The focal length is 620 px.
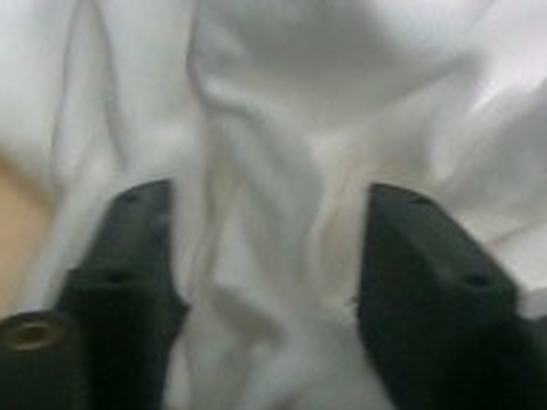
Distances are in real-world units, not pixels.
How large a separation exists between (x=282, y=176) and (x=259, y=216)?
0.011 metres

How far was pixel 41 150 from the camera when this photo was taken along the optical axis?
15.6cm

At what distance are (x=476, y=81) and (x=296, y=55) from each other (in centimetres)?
4.9

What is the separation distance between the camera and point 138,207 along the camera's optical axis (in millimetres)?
98

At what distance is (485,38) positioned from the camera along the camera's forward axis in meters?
0.182

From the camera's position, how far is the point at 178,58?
17.1cm

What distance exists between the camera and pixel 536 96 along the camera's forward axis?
17.3 centimetres

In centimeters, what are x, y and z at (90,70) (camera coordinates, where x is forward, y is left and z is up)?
(16.8, 5.1, 3.7)

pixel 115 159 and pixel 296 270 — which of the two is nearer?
pixel 296 270

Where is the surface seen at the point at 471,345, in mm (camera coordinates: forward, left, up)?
(79, -24, -17)

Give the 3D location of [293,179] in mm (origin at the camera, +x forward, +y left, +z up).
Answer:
(148, -4, 6)

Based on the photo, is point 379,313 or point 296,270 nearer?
point 379,313

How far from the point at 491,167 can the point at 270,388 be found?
82mm

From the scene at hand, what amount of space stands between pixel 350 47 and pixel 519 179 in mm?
54

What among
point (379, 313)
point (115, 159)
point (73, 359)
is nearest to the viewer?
point (73, 359)

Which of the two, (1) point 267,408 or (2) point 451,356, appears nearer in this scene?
(2) point 451,356

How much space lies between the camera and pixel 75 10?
6.95 inches

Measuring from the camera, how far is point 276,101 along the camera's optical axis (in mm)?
167

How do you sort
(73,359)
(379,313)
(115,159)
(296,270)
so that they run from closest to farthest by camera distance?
1. (73,359)
2. (379,313)
3. (296,270)
4. (115,159)

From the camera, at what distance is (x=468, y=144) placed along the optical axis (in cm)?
16.6

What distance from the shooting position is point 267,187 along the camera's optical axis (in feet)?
0.486

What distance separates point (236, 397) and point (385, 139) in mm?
82
